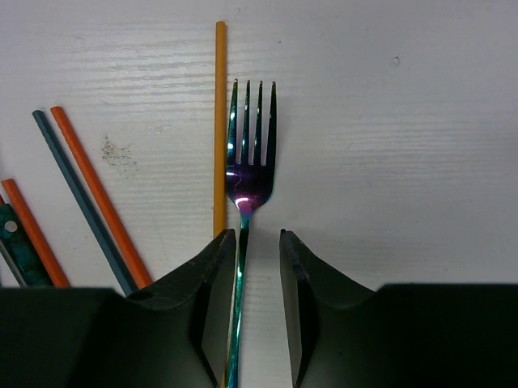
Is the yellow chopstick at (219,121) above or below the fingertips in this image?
The yellow chopstick at (219,121) appears above the fingertips in the image.
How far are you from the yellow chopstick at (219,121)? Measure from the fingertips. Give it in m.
approx 0.057m
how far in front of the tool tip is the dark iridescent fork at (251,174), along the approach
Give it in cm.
The dark iridescent fork at (251,174): 2.5cm.
